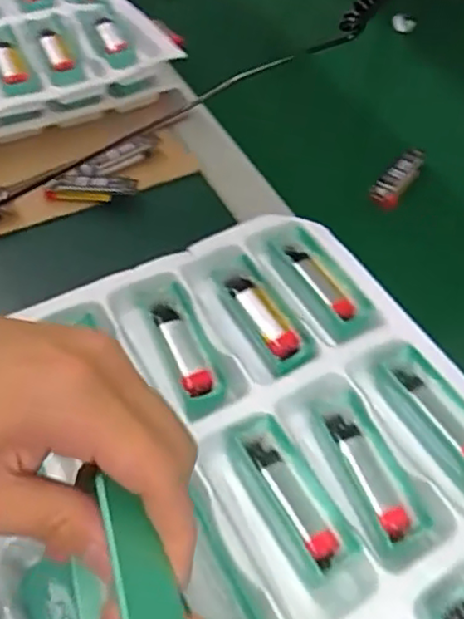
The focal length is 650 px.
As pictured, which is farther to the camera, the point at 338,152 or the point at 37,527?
the point at 338,152

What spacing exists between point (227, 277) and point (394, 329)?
0.109 m

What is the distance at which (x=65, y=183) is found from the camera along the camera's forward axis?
478 millimetres

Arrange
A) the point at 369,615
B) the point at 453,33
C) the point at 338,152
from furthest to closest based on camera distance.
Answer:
1. the point at 338,152
2. the point at 453,33
3. the point at 369,615

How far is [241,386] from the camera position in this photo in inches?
15.00

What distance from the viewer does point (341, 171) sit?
993 mm

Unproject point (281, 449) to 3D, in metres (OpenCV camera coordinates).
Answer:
(0.026, 0.071, 0.359)

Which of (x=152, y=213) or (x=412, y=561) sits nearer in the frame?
(x=412, y=561)

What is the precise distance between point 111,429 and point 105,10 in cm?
45.2

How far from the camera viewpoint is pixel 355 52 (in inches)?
31.10

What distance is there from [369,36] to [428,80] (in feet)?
0.346

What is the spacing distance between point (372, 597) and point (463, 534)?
0.184ft

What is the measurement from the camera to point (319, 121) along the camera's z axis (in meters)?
0.940

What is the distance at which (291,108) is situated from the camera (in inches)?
37.00

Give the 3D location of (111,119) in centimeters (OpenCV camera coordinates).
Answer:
(-9.9, -15.7, 52.2)

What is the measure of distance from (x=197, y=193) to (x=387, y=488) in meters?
0.257

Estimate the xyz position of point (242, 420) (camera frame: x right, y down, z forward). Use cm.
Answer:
(0.6, 5.7, 36.5)

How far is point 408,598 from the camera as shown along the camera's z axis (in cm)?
31.6

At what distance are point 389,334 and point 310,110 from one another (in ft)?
2.004

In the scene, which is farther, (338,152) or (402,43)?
(338,152)

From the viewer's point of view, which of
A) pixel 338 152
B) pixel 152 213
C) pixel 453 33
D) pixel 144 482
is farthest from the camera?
pixel 338 152

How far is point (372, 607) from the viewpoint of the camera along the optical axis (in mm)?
316

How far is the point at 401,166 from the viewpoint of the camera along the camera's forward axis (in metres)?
0.515
